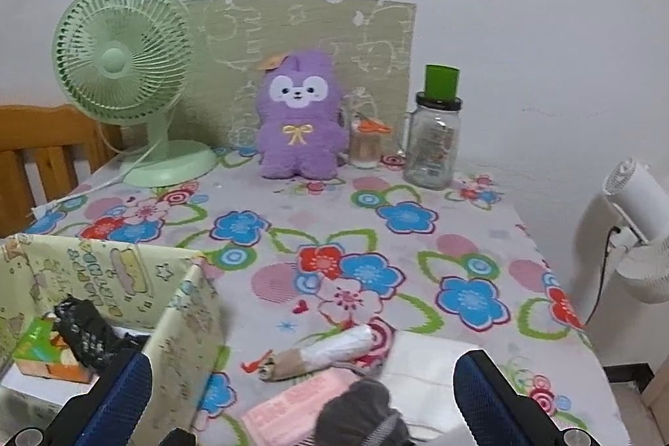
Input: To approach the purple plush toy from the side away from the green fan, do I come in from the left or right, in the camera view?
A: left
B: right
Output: B: right
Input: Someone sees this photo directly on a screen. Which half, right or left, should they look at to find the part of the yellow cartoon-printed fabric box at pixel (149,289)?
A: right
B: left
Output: B: left
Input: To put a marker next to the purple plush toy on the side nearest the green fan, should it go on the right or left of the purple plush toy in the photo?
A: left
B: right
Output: A: left
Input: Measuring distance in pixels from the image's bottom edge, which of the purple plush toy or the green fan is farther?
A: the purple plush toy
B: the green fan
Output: B: the green fan
